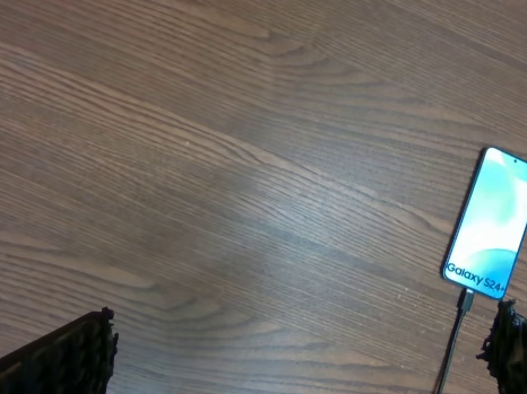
1. Give an estimate of the overall length of the phone at pixel <502, 193>. Use centimeters.
Approximately 15.4 cm.
2. How far is the phone at pixel <502, 193> from where the picture was taken, in centimeters?
Approximately 40.2 cm.
